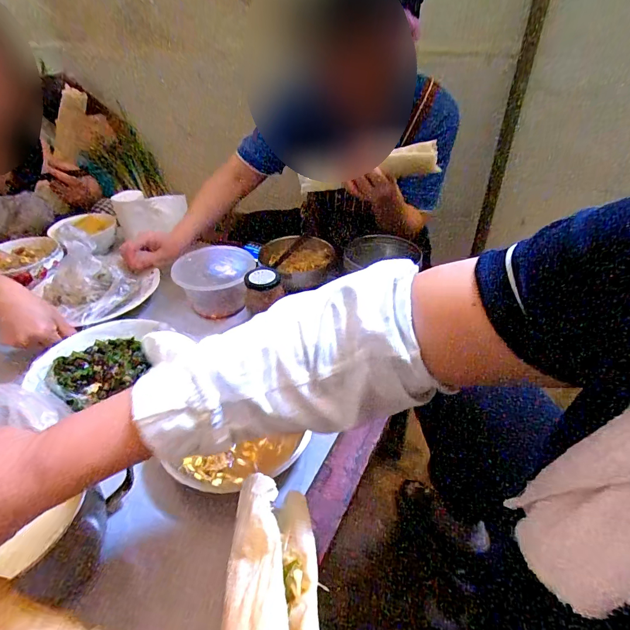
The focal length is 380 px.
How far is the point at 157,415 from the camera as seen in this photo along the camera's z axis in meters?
0.237

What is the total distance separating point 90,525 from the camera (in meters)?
0.394

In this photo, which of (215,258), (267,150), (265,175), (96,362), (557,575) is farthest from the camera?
(265,175)

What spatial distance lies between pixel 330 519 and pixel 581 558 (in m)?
0.277

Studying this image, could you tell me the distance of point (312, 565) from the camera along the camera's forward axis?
0.740 ft

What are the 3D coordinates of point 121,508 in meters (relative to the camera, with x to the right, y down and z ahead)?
(-0.211, 0.211, 0.411)

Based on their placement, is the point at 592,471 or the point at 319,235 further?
the point at 319,235

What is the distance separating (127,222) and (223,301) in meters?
0.412

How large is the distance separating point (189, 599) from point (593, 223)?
1.500 ft

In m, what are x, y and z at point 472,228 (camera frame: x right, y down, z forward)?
(0.407, -0.222, 0.973)

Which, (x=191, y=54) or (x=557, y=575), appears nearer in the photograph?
(x=557, y=575)

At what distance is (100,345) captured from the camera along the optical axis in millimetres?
603

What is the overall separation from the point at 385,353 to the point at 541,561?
15.4 cm

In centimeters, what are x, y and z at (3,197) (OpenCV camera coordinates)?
(-76.6, -28.9, 92.9)

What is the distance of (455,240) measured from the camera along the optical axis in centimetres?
100.3

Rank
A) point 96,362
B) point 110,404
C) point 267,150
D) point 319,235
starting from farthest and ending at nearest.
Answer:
point 319,235 → point 267,150 → point 96,362 → point 110,404

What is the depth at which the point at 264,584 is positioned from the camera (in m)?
0.202

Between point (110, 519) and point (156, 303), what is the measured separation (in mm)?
412

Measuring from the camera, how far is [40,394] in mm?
484

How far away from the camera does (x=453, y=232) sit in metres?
0.971

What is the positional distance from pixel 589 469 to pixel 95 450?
11.46 inches

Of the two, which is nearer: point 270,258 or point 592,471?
point 592,471

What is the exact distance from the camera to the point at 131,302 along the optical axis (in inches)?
27.89
